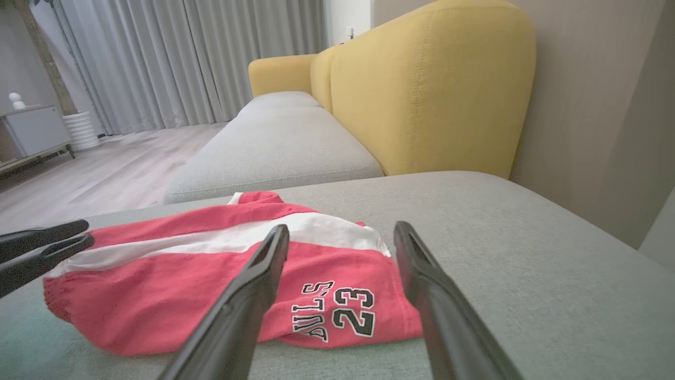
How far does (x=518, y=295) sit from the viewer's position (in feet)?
0.733

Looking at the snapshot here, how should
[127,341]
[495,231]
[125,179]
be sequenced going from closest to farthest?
1. [127,341]
2. [495,231]
3. [125,179]

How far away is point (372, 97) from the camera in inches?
30.35

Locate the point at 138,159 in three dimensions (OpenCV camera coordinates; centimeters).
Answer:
(-168.9, -44.8, 217.6)

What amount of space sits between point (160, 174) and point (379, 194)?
74.33 inches

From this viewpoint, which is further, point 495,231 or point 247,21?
point 247,21

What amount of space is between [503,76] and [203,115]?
373.0cm

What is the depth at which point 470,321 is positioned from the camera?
6.6 centimetres

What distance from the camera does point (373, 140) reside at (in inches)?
31.70

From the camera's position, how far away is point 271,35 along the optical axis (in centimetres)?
317.9

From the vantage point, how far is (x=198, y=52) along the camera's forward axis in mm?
3109

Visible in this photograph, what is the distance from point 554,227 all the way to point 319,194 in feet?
1.047

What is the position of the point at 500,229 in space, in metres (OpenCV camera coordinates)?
(0.193, 0.021, 0.308)

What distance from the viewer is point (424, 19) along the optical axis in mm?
522

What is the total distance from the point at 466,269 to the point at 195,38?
3.956 m

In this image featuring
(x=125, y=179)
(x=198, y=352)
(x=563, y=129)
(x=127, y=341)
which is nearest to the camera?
(x=198, y=352)

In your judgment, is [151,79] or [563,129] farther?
[151,79]

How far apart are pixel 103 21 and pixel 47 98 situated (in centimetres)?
111.1

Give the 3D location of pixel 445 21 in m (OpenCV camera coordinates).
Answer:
(0.212, -0.374, 0.501)

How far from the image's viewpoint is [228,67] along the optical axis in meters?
3.248

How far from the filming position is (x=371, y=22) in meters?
1.609

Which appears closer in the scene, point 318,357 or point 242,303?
point 242,303

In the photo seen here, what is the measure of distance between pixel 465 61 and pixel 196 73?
3.648m
